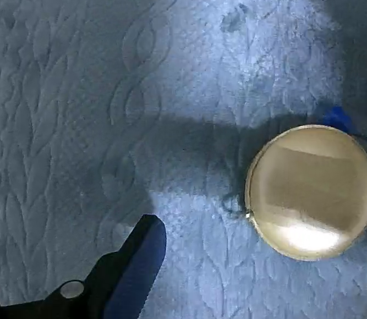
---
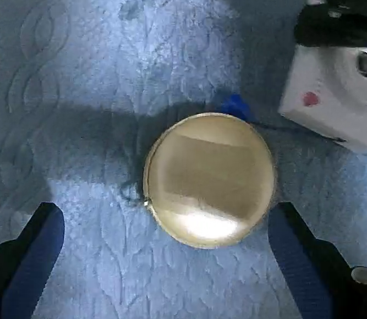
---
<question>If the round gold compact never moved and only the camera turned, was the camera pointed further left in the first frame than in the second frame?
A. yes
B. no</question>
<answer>A. yes</answer>
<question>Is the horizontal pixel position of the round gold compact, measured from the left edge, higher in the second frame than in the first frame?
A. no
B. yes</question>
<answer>A. no</answer>
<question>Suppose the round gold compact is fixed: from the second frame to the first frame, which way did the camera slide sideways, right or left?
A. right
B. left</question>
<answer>B. left</answer>
